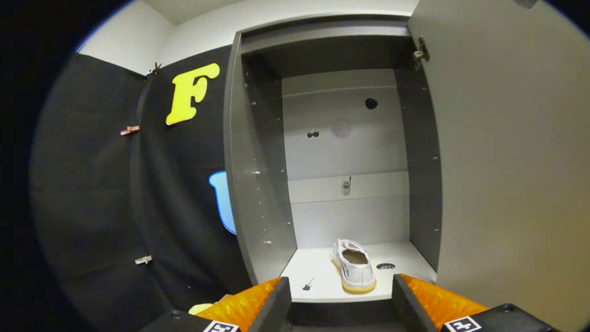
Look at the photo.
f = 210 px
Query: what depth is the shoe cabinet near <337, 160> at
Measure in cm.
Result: 58.9 cm
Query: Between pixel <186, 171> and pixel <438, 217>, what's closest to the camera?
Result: pixel <438, 217>
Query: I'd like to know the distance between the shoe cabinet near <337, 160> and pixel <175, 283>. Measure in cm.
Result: 98.3 cm
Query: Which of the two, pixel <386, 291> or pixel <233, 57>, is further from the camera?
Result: pixel <233, 57>
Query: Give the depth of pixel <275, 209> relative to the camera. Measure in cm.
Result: 49.1 cm
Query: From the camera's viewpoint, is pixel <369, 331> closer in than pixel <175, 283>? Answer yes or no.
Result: yes
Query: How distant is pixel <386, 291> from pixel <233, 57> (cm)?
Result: 57.0 cm
